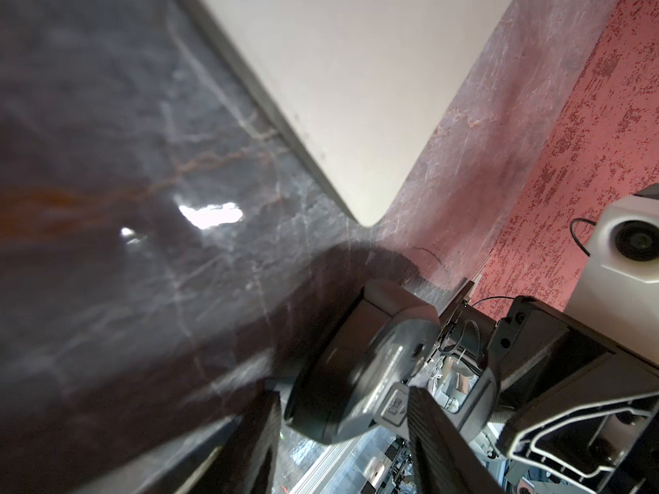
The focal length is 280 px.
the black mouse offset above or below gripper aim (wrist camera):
up: 0.8 in
